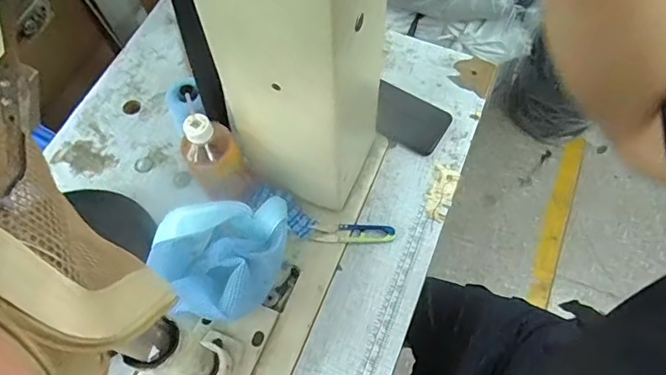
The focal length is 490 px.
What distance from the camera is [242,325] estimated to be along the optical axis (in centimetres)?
62.6

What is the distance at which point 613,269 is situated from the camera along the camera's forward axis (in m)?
1.422

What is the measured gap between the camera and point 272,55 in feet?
1.513

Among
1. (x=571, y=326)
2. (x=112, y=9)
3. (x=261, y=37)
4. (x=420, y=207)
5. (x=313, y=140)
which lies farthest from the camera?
(x=112, y=9)

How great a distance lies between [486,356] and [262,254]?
31.2cm

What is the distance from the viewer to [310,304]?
2.138 feet

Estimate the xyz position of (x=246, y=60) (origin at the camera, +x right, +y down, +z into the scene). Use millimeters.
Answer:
(-84, -124, 478)

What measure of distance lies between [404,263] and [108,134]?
50.0cm

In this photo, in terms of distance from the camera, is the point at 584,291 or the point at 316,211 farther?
the point at 584,291

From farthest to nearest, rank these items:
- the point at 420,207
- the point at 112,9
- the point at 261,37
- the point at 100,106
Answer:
1. the point at 112,9
2. the point at 100,106
3. the point at 420,207
4. the point at 261,37

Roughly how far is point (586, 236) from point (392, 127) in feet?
3.231

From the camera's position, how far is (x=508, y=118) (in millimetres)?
1668

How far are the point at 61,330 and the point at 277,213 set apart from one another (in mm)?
413

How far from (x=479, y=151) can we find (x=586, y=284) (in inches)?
19.61

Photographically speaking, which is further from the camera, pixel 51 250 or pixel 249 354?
pixel 249 354

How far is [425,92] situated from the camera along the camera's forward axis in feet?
2.655

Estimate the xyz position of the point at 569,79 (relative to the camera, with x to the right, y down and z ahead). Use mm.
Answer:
(175, -80, 365)

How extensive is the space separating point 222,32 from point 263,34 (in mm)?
45

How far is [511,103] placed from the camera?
167.5cm

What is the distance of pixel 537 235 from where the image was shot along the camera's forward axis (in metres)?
1.487

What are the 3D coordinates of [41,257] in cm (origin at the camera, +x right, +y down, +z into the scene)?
(-13.2, 3.2, 22.3)

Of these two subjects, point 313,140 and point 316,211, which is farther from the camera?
point 316,211

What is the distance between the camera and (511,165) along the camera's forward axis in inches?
61.44
